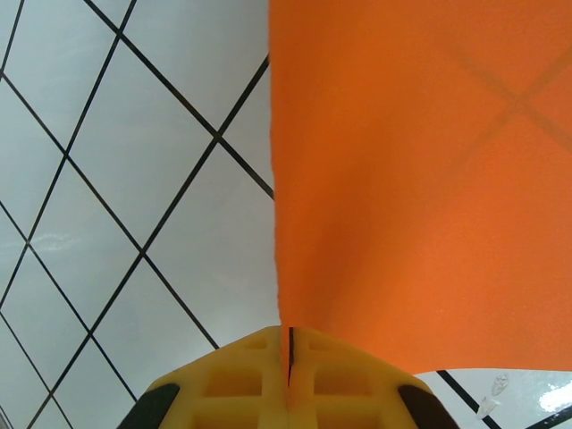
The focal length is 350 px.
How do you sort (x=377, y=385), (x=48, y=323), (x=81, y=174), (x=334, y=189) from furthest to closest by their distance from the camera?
(x=48, y=323)
(x=81, y=174)
(x=334, y=189)
(x=377, y=385)

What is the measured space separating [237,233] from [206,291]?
46mm

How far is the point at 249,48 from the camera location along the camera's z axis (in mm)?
181

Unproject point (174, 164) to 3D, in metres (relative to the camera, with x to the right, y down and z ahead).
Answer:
(-0.067, -0.032, 0.215)

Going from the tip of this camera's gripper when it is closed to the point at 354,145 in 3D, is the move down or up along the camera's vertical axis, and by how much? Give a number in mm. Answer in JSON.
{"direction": "up", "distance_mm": 62}

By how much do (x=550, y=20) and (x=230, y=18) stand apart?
0.140 meters

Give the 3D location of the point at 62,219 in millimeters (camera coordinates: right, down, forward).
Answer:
(-175, 2, 276)

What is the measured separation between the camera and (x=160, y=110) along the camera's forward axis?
0.702 feet

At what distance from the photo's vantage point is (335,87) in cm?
13.9

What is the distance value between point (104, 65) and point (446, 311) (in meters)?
0.247

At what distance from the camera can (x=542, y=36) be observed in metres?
0.113

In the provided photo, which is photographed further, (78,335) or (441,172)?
(78,335)

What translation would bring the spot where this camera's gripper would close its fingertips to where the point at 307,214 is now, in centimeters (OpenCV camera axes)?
(0.9, -3.5, 5.8)

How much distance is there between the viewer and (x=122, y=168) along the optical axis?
0.236 meters

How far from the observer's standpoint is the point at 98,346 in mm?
277

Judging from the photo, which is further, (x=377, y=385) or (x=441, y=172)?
(x=441, y=172)

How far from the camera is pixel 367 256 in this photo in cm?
14.5

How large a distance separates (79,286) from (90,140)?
0.115 meters

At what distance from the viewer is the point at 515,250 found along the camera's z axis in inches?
5.06

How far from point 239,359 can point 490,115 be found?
0.114m

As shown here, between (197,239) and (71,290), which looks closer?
(197,239)

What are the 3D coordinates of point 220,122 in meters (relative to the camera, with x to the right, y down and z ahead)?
(-0.035, -0.052, 0.195)

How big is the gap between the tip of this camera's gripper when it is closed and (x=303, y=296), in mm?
63

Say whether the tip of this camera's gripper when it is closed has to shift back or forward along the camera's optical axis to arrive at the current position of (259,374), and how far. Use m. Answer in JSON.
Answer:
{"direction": "back", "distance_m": 0.026}

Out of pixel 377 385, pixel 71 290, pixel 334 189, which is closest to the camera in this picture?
pixel 377 385

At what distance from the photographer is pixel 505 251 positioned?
0.130 metres

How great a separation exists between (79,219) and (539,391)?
0.294 meters
